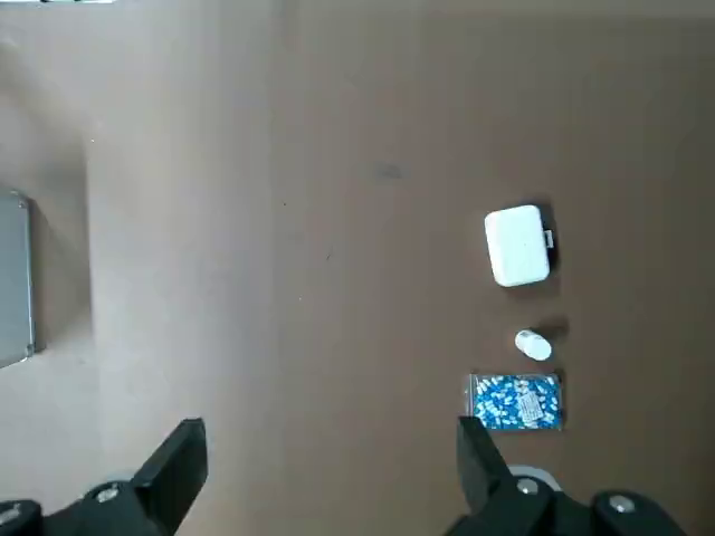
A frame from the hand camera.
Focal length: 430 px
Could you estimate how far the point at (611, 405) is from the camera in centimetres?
About 65.1 cm.
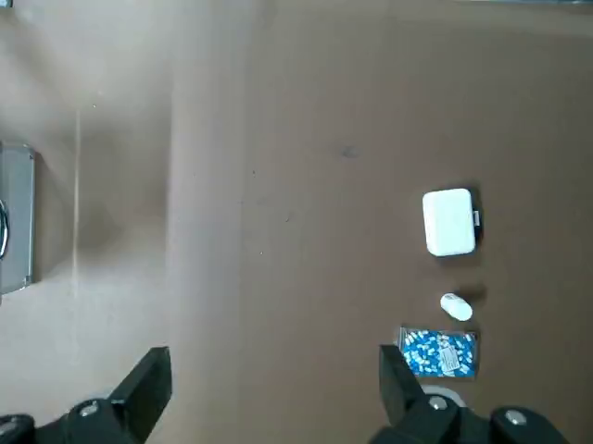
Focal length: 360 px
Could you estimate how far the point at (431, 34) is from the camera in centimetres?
About 60.4 cm.
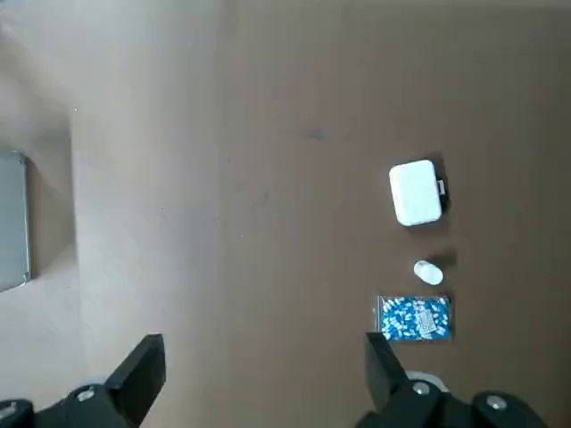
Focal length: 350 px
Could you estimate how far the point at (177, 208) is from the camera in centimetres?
About 64.4 cm.
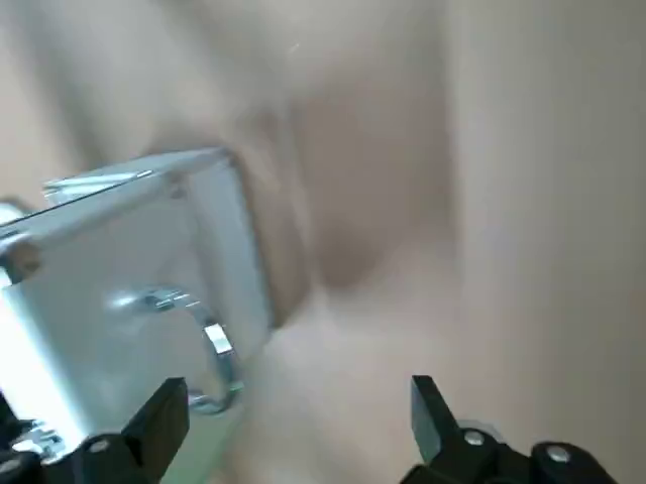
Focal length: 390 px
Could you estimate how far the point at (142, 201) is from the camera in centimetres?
About 30.5 cm.
